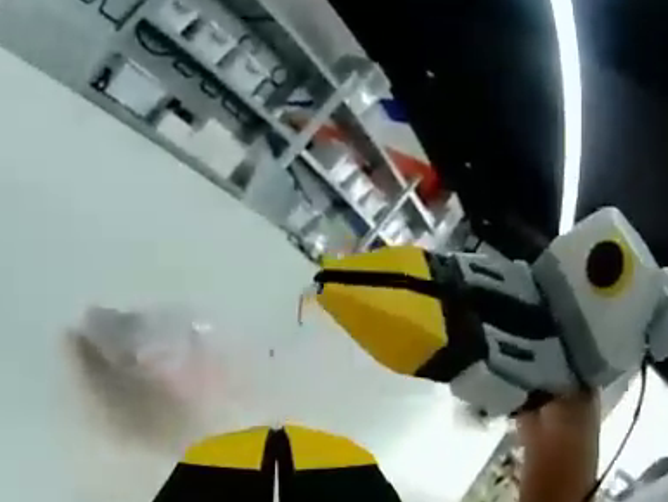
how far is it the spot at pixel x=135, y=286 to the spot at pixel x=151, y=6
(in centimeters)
~210.2 cm
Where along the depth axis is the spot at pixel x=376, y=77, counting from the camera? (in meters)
~3.110 m
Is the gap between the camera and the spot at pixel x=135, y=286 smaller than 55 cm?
yes
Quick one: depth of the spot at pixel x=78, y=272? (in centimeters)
~18.6 cm
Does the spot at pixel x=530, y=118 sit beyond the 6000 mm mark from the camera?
no
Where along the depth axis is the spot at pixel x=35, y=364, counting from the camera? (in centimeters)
~10.6 cm
